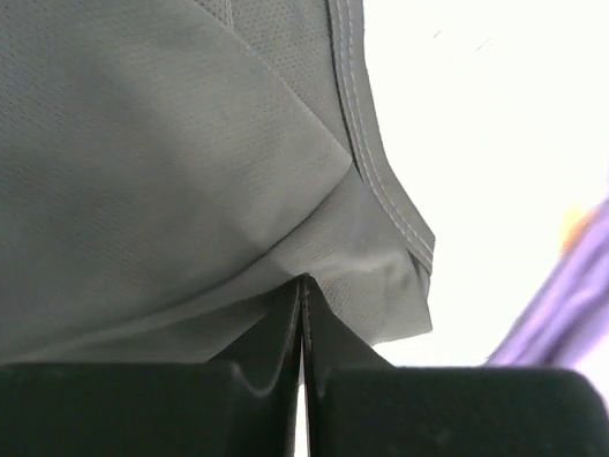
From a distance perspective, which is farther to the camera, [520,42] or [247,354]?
[520,42]

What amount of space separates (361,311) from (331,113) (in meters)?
0.075

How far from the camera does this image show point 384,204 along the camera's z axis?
152mm

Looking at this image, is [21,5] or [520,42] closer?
[21,5]

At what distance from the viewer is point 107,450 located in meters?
0.030

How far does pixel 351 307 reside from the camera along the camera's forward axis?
0.528ft

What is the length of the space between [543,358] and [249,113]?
21.8cm

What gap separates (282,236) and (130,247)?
43 mm

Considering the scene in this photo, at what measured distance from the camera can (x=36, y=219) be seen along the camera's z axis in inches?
3.89

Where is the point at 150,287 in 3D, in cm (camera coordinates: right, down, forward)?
(-4.0, 1.6, 11.8)

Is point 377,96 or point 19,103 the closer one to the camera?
point 19,103

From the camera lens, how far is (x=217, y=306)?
132 mm

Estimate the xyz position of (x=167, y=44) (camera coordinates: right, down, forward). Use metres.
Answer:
(-0.030, -0.040, 0.098)

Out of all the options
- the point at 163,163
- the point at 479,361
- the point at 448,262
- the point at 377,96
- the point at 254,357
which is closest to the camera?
the point at 254,357

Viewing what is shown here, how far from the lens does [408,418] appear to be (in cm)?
3.1

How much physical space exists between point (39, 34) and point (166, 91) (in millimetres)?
26

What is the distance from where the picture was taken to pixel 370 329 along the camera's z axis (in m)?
0.176

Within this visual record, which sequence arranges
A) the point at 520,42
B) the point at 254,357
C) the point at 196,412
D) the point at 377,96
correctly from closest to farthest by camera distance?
the point at 196,412, the point at 254,357, the point at 377,96, the point at 520,42

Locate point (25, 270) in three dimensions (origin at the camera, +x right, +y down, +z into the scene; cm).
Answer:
(-6.3, 0.9, 10.1)

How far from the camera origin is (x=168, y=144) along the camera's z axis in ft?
0.348

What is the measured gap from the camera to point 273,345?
0.088 m

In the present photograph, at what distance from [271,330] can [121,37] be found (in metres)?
0.069

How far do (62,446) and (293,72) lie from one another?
0.101 meters
